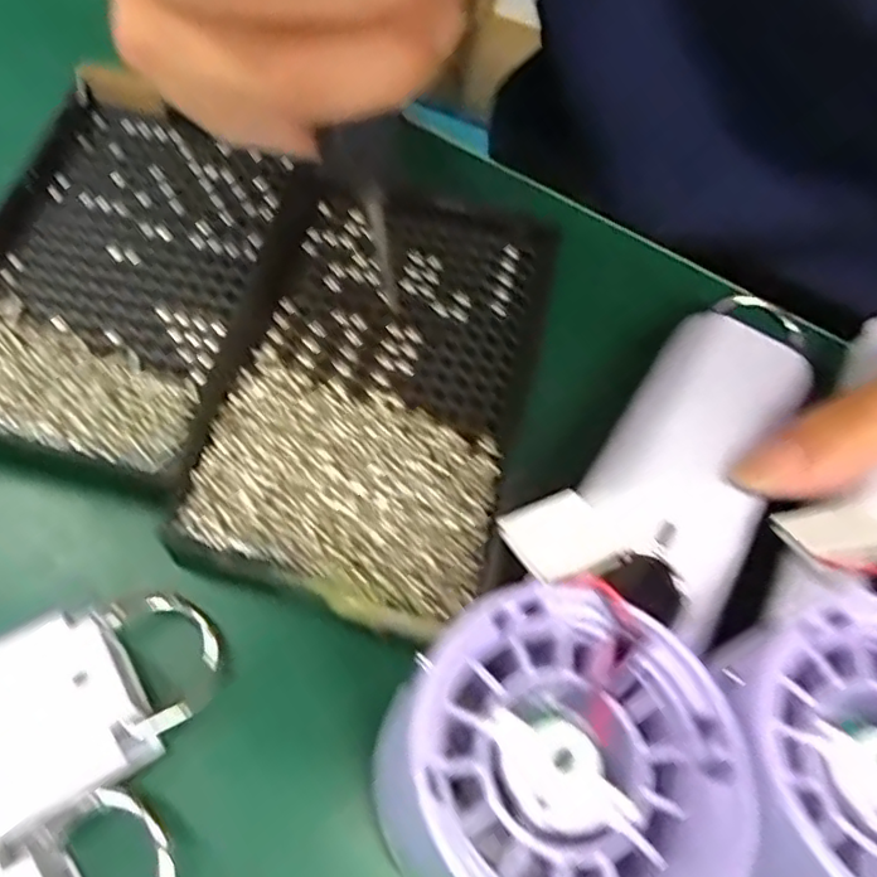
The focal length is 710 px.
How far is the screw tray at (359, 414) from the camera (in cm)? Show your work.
Edge pixels: (484, 210), (331, 612)
True size ~ 13.2 cm
Size in pixels = sqrt((484 - 331)**2 + (612 - 210)**2) = 430 px
Depth = focal length * true size / size in pixels = 710 * 13.2 / 430 = 21.8 cm
